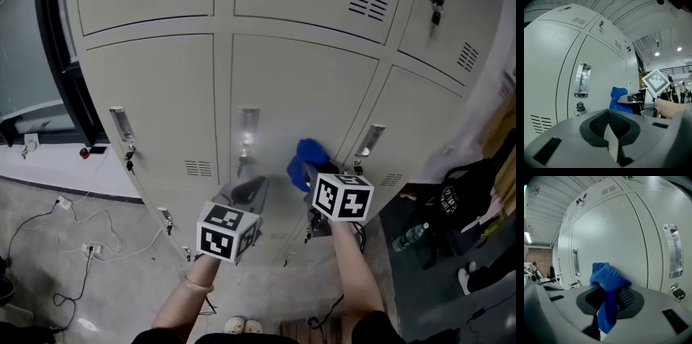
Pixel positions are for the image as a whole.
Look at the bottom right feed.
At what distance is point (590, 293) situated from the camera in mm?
60

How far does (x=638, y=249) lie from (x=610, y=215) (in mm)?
112

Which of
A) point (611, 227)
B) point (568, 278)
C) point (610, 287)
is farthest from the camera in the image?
point (568, 278)

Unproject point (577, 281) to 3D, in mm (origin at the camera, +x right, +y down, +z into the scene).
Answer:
(-128, 90, 183)

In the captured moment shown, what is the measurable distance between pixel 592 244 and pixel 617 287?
0.121 metres

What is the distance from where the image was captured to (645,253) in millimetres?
80

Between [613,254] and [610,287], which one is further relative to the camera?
[613,254]

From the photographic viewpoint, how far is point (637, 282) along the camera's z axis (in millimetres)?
89

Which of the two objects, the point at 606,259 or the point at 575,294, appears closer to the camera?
the point at 575,294

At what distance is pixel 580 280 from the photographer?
173 millimetres

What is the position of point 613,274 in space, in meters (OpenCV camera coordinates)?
(0.009, 0.023, 0.075)

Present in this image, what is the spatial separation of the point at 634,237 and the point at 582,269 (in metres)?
0.178

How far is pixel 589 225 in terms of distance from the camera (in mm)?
138

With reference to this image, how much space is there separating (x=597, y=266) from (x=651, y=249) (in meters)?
0.118

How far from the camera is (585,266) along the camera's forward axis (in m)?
0.152

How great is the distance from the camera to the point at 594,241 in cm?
13.1

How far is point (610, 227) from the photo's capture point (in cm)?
10.8
